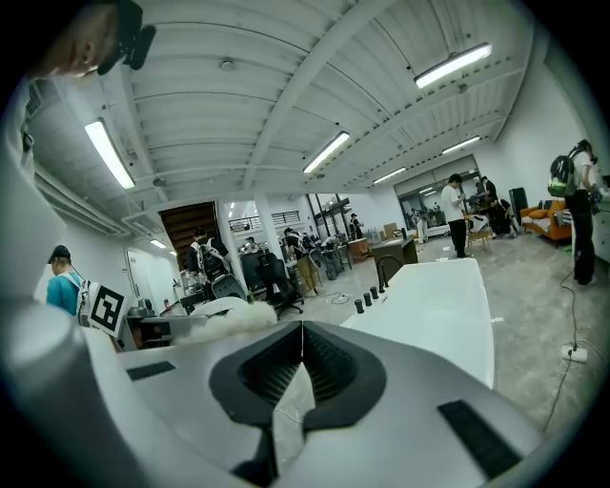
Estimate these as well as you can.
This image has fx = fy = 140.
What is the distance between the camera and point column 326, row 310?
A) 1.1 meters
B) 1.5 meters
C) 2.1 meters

C

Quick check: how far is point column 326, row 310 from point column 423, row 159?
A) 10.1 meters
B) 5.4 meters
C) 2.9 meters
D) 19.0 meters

B

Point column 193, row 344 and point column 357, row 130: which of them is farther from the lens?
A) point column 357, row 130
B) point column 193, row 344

A

